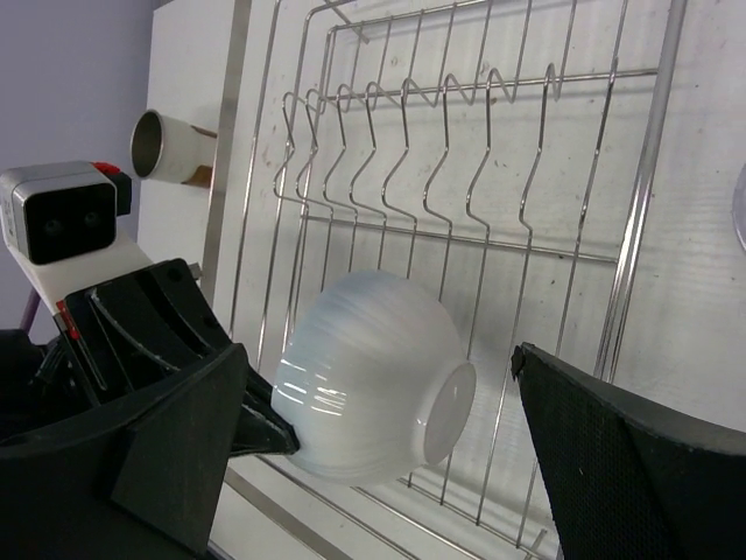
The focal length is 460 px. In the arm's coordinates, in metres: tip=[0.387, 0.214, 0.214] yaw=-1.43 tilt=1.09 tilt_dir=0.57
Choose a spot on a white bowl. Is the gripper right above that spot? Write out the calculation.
White bowl: at (377, 379)
Where the gripper would land: (568, 328)
Error right in the picture ≈ -0.036 m
Error up in the picture ≈ -0.020 m
Picture right, in the arm's axes = (cos(yaw), sin(yaw)) = (cos(-1.43), sin(-1.43)) = (0.140, -0.990)
Picture up, in the arm's axes = (-sin(yaw), cos(yaw)) = (0.990, 0.140)
Move = error right × picture right + error up × picture up = -0.036 × (0.140, -0.990) + (-0.020) × (0.990, 0.140) = (-0.025, 0.033) m
Target = tip + move = (0.387, 0.214) + (-0.025, 0.033) = (0.362, 0.247) m
Distance to move = √((-0.025)² + 0.033²) = 0.041 m
Lined up (within 0.02 m)? 0.041 ≥ 0.02, so no
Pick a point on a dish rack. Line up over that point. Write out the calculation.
Dish rack: at (462, 148)
Where the gripper would land: (568, 328)
Error right in the picture ≈ -0.076 m
Error up in the picture ≈ 0.137 m
Picture right, in the arm's axes = (cos(yaw), sin(yaw)) = (cos(-1.43), sin(-1.43)) = (0.140, -0.990)
Picture up, in the arm's axes = (-sin(yaw), cos(yaw)) = (0.990, 0.140)
Move = error right × picture right + error up × picture up = -0.076 × (0.140, -0.990) + 0.137 × (0.990, 0.140) = (0.125, 0.094) m
Target = tip + move = (0.387, 0.214) + (0.125, 0.094) = (0.512, 0.308) m
Distance to move = √(0.125² + 0.094²) = 0.156 m
Already lined up (within 0.02 m)? 0.156 ≥ 0.02, so no
